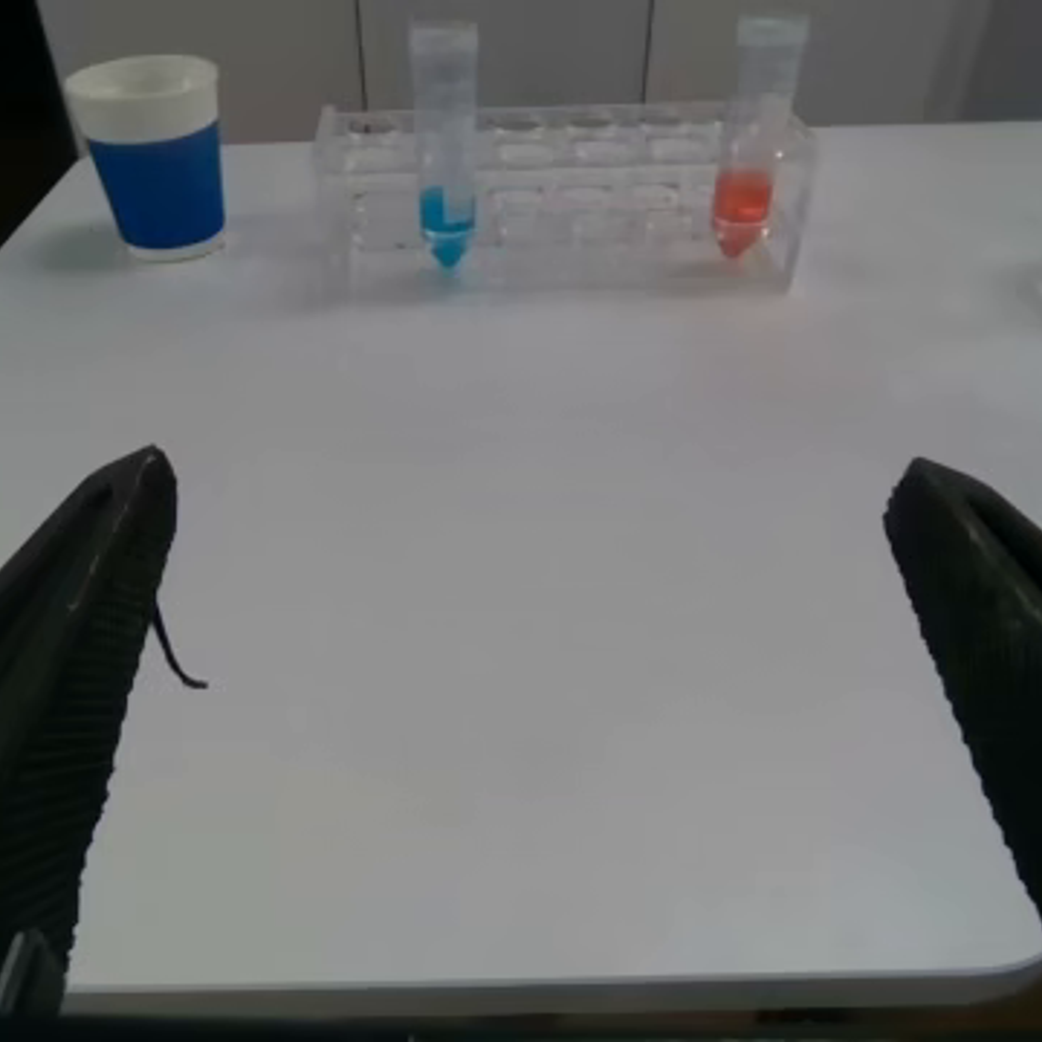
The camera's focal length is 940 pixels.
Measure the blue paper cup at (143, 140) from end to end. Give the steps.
Real size ≈ 10.9 cm
Endpoints: (138, 56), (151, 258)
Apparent size = sqrt((151 - 138)^2 + (258 - 56)^2) = 202 px
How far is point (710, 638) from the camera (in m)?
0.30
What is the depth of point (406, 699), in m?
0.28
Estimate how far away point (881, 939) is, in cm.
22.4
